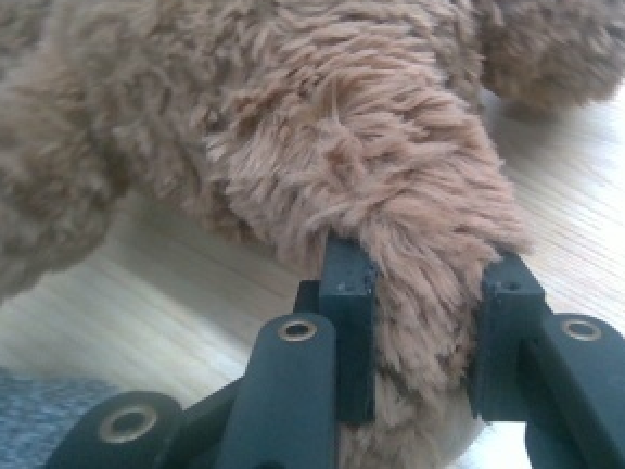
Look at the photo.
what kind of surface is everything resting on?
a light wood-grain surface

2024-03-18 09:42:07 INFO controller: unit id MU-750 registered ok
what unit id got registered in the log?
MU-750

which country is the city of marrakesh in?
morocco

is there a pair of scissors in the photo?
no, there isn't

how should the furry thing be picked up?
squeeze it gently but firmly, since it's soft and will squash a bit before the grip holds.

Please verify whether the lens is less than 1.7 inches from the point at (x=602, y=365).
no

